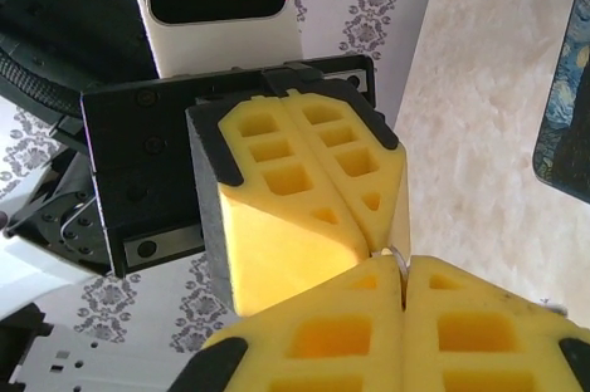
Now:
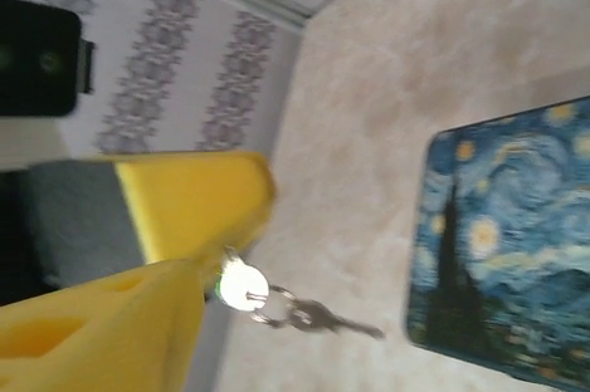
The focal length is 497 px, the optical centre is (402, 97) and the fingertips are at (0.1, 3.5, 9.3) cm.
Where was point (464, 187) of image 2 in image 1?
out of view
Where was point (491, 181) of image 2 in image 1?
out of view
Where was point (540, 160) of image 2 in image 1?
out of view
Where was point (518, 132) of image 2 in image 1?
out of view
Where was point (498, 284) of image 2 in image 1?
out of view
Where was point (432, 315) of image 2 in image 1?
[561, 154]
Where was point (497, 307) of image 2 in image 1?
out of view
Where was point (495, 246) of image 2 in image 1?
out of view
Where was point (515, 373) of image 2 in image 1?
out of view
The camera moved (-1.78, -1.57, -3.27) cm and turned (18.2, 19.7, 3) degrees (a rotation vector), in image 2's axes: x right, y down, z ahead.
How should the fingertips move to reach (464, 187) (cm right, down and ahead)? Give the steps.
Same point in image 1: out of view, so can't triangulate
Depth by eye ≈ 28.8 cm
Right of the camera = (x - centre x) · depth / focal length = (464 - 402) · 28.8 / 497 = 3.6 cm
Down from the camera = (y - centre y) · depth / focal length = (187 - 97) · 28.8 / 497 = 5.2 cm
Offset = (right, down, depth) - fingertips = (3.6, 5.2, 28.8) - (0.1, 3.5, 9.3) = (3.5, 1.7, 19.5) cm
If I closed now, would that point be between the fingertips? no
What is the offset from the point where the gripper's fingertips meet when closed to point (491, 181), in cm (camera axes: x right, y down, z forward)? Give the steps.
Same point in image 1: out of view, so can't triangulate
Depth by eye ≈ 27.3 cm
Right of the camera = (x - centre x) · depth / focal length = (491 - 402) · 27.3 / 497 = 4.9 cm
Down from the camera = (y - centre y) · depth / focal length = (181 - 97) · 27.3 / 497 = 4.6 cm
Offset = (right, down, depth) - fingertips = (4.9, 4.6, 27.3) - (0.1, 3.5, 9.3) = (4.8, 1.1, 18.0) cm
If I closed now, would that point be between the fingertips? no
